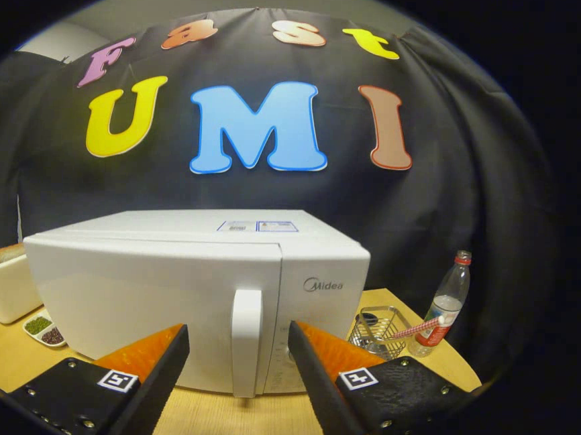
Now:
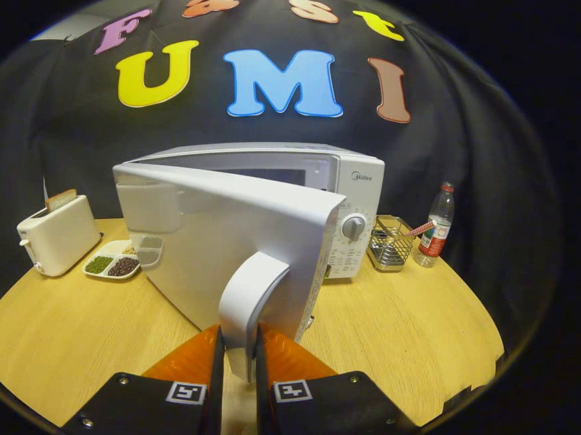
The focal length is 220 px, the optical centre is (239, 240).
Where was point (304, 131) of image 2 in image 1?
[280, 192]
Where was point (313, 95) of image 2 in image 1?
[290, 142]
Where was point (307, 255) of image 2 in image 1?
moved
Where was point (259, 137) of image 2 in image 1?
[225, 201]
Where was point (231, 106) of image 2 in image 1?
[194, 161]
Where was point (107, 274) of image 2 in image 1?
[40, 338]
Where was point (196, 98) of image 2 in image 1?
[161, 148]
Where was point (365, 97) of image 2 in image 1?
[355, 139]
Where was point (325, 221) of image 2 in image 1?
moved
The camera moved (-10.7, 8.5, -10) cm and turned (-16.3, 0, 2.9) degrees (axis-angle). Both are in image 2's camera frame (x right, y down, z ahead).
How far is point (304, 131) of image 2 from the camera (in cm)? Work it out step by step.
Match in image 1: (280, 192)
Lens distortion: too large to triangulate
Estimated depth: about 55.9 cm
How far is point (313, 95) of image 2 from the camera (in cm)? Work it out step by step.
Match in image 1: (290, 142)
Lens distortion: too large to triangulate
Estimated depth: about 48.5 cm
